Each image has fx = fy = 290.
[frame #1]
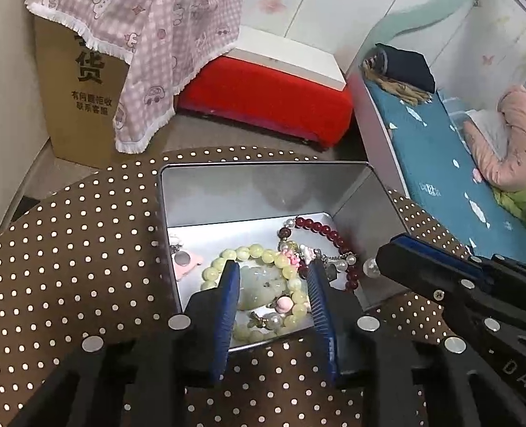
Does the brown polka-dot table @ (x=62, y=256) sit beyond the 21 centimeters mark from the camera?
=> no
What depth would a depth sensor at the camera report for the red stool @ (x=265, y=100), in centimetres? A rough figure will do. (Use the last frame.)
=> 119 centimeters or so.
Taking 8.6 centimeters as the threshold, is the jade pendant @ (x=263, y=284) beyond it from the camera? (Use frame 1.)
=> yes
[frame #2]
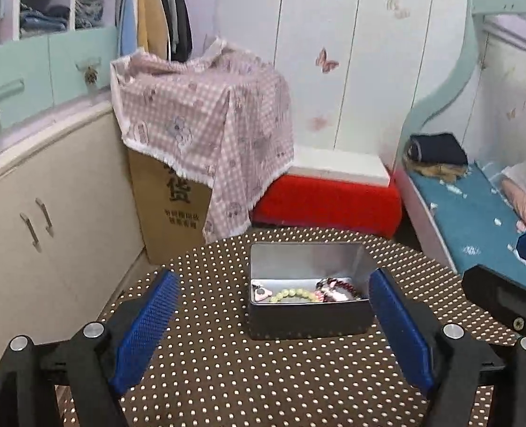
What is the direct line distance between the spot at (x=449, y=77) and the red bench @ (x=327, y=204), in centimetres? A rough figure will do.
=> I'd say 102 centimeters.
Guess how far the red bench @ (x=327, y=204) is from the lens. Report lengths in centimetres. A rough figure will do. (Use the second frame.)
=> Around 145 centimeters.
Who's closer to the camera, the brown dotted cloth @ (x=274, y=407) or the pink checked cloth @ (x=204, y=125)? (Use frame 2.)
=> That would be the brown dotted cloth.
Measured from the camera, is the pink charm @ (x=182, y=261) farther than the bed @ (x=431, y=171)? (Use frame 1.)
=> no
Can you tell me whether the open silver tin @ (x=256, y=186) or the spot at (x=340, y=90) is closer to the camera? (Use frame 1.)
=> I'd say the open silver tin @ (x=256, y=186).
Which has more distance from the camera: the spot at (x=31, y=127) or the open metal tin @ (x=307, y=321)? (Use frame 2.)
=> the spot at (x=31, y=127)
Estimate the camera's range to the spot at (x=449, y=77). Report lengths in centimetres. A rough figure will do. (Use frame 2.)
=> Estimated at 125 centimeters.
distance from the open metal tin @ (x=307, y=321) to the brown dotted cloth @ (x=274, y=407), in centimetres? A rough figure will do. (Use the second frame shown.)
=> My estimate is 10 centimeters.
